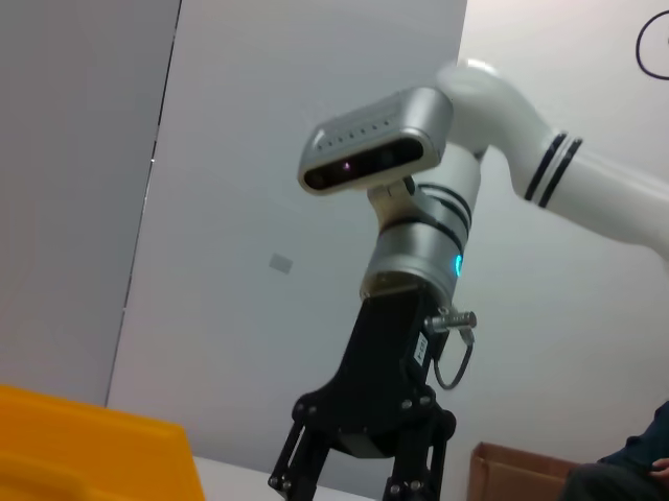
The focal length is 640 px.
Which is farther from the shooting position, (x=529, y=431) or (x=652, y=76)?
(x=529, y=431)

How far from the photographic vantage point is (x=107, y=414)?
0.499 m

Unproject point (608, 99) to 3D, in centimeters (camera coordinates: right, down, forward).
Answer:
(89.8, -49.3, 205.4)

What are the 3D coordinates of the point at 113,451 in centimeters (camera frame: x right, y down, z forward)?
(-16.3, 15.1, 49.0)

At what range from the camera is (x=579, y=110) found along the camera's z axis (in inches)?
81.09

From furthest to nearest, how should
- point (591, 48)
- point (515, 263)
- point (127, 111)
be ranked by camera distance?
point (515, 263)
point (591, 48)
point (127, 111)

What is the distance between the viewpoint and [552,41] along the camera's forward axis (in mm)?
2061

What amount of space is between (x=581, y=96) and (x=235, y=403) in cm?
167.0

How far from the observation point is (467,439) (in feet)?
8.093

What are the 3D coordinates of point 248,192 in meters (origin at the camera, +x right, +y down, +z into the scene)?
(-0.110, -0.085, 0.884)

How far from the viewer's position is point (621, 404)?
2.411m

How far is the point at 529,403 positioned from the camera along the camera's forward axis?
244.3cm

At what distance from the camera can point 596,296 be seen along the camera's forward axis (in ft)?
7.689

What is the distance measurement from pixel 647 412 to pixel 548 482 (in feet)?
1.508

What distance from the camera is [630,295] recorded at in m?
2.332

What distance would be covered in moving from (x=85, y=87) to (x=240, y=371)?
410 millimetres

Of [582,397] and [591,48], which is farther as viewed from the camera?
[582,397]

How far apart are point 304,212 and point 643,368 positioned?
197.3 cm

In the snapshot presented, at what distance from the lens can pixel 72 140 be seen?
69.9 centimetres

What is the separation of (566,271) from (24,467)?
223.6 cm

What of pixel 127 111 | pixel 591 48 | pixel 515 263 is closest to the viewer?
pixel 127 111

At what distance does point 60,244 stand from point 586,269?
2046 mm

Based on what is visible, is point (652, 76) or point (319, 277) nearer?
point (319, 277)
